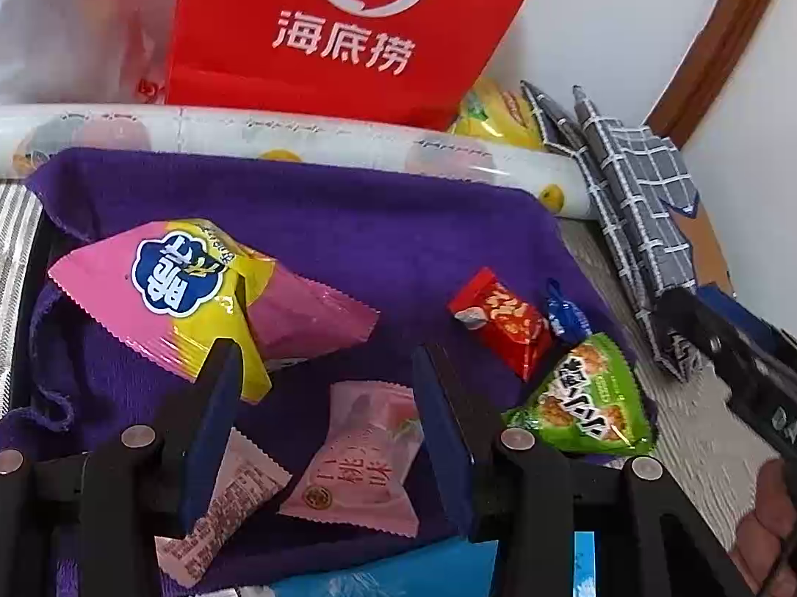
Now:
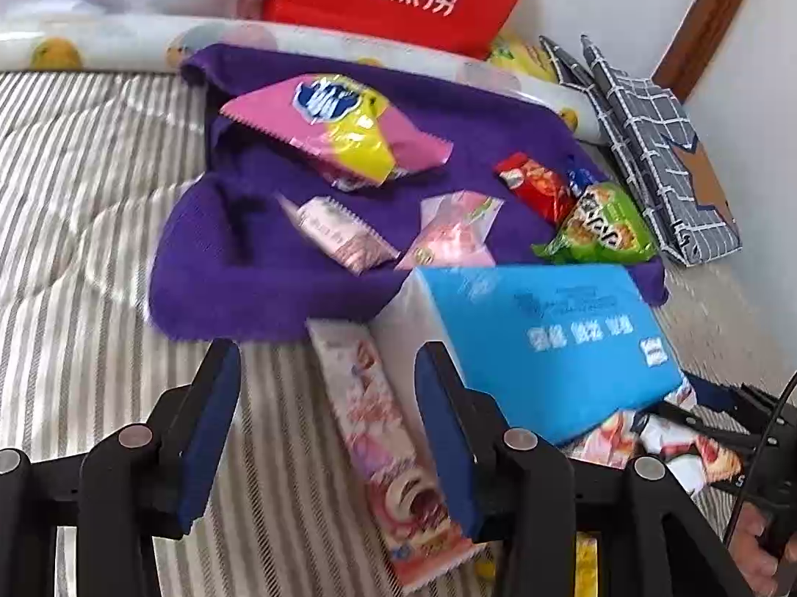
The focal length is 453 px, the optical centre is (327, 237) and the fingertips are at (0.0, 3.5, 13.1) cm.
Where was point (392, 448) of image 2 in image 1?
out of view
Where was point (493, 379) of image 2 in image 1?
out of view
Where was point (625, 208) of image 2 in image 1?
[619, 379]
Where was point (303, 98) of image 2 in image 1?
[144, 271]
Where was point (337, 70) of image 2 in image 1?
[218, 193]
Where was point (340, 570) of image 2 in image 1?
out of view
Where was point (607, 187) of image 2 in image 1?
[598, 344]
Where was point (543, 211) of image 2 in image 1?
[511, 362]
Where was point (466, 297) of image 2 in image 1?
out of view
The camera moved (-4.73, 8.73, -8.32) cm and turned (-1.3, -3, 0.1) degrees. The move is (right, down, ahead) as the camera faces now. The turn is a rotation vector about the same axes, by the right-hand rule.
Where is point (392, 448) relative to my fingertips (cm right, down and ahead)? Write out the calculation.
In image 1: out of view, so can't triangulate
Estimated depth ≈ 16.5 cm
Right of the camera ≈ 2.6 cm
Down from the camera ≈ 8.4 cm
From the fingertips = (right, down, depth) - fingertips = (2.6, 8.4, 16.5) - (0.0, 3.5, 13.1) = (2.6, 4.9, 3.4) cm
Between the fingers? no
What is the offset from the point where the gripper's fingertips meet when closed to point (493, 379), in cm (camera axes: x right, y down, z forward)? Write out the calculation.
In image 1: out of view, so can't triangulate
Estimated depth ≈ 15.4 cm
Right of the camera ≈ 6.1 cm
Down from the camera ≈ 5.3 cm
From the fingertips = (right, down, depth) - fingertips = (6.1, 5.3, 15.4) - (0.0, 3.5, 13.1) = (6.1, 1.8, 2.3) cm
Between the fingers? no
